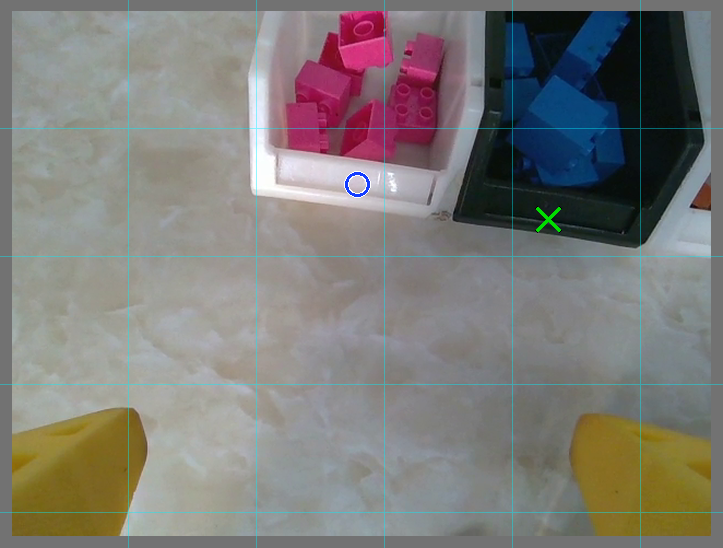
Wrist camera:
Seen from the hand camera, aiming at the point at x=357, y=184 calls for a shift up.
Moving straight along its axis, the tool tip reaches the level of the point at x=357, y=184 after 17.5 centimeters.
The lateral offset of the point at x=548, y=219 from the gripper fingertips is 11.3 centimeters right.
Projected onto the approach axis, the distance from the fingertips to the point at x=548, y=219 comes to 17.6 centimeters.
